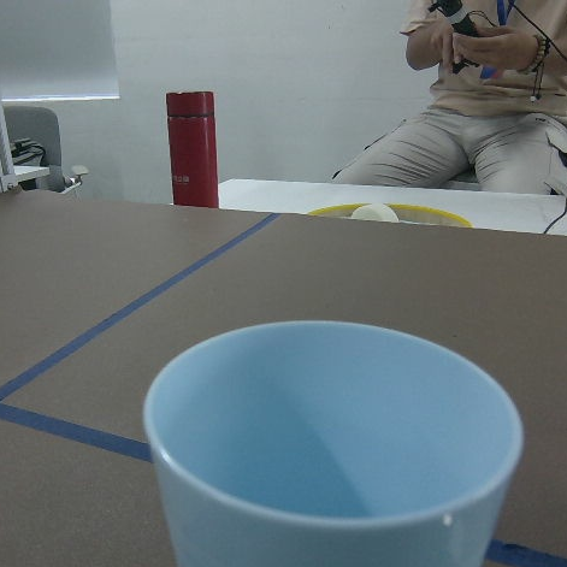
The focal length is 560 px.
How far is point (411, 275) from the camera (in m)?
0.428
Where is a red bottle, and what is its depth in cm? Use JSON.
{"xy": [189, 148], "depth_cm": 74.2}
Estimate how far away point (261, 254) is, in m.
0.489
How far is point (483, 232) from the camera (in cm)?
52.1
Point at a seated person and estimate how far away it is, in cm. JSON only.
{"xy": [489, 107], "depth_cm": 138.7}
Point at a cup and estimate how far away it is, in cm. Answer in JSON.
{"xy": [331, 444], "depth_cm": 15.6}
